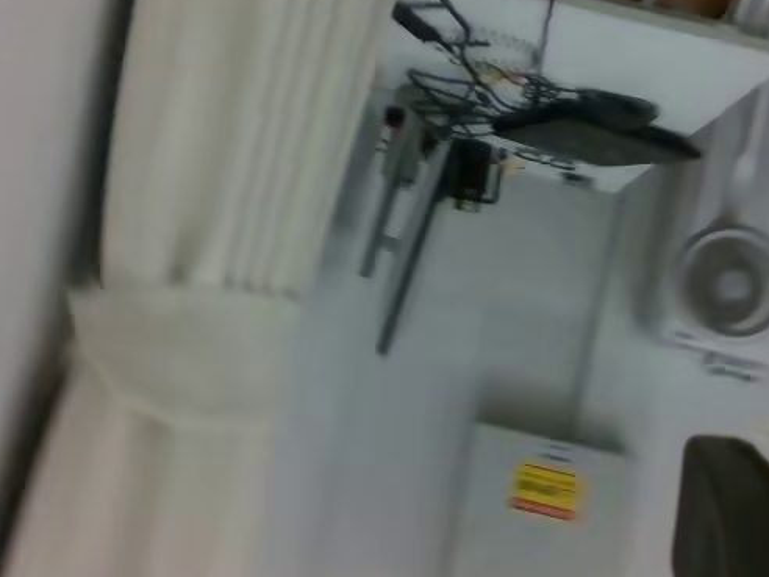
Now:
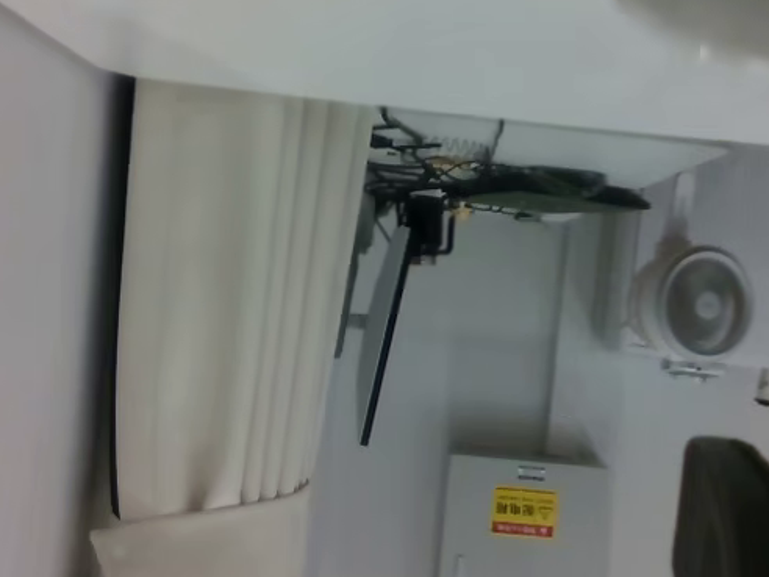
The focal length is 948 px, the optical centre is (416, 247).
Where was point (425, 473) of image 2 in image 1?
[448, 440]
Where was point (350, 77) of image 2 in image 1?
out of view
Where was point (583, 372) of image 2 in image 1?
[620, 357]
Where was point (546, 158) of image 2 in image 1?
[596, 77]
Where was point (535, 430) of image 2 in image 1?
[565, 415]
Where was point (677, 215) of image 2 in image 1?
[733, 190]
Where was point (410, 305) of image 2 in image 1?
[450, 269]
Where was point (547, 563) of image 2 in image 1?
[562, 548]
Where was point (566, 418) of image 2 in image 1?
[598, 406]
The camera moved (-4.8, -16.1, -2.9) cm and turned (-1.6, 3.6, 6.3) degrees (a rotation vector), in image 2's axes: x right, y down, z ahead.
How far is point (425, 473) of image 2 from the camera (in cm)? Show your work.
In image 1: (448, 440)
Lens distortion: small
Without the rotation = (448, 440) rotated by (1.6, -3.6, -6.3) degrees = (408, 411)
Disparity in y = 411 - 473 = -62 px
Pixels from centre = 411 - 247 = 164 px
Depth = (focal length × move down - pixels from centre × move ahead) / disparity = (948 × (-16.1) - 164 × (-2.9)) / (-62) = (-15262.8 - (-475.6)) / (-62) = -14787.2 / (-62) = 238.5 cm
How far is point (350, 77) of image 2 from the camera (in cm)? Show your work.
In image 1: out of view, so can't triangulate
Estimated depth ≈ 56.7 cm
